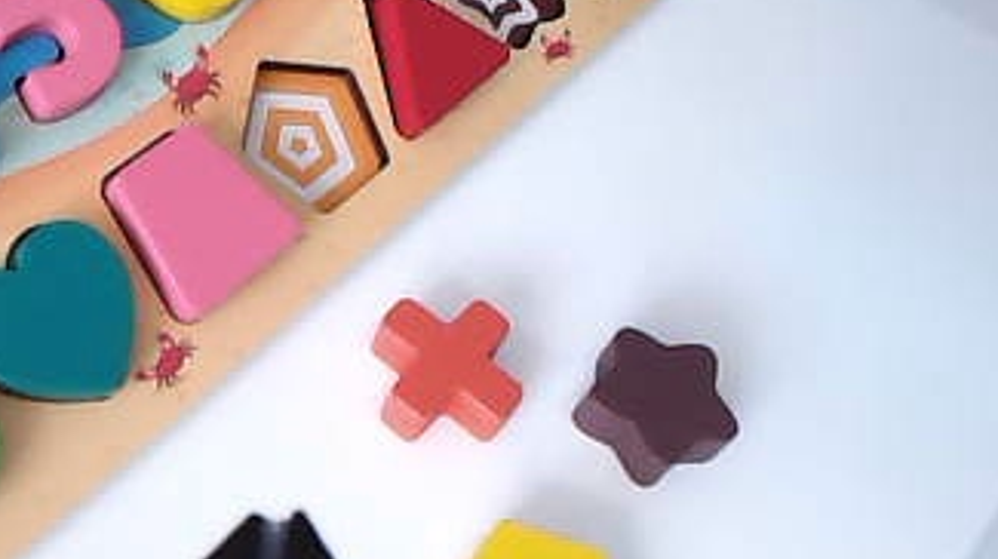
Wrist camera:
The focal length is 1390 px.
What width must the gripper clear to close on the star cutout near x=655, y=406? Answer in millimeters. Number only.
31
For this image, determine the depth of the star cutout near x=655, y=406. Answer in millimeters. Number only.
291
